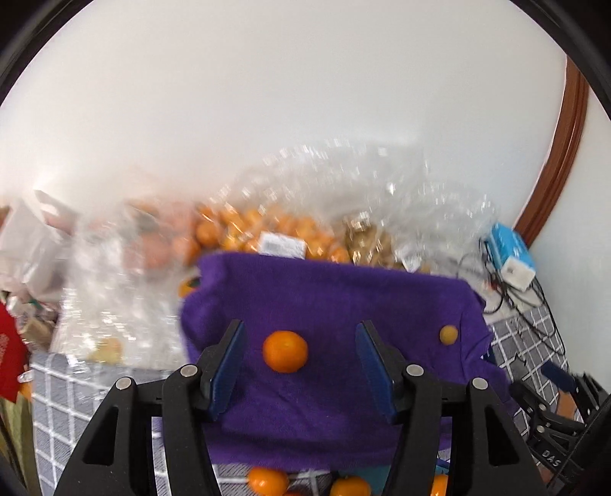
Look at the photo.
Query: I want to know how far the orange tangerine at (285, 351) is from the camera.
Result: roughly 193 millimetres
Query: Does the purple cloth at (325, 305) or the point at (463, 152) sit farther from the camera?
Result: the point at (463, 152)
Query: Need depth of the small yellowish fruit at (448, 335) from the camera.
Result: roughly 229 millimetres
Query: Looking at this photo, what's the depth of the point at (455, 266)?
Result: roughly 330 millimetres
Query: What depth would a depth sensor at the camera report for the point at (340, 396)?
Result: roughly 192 millimetres
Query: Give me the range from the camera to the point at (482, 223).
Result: roughly 310 millimetres
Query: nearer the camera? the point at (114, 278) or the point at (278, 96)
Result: the point at (114, 278)
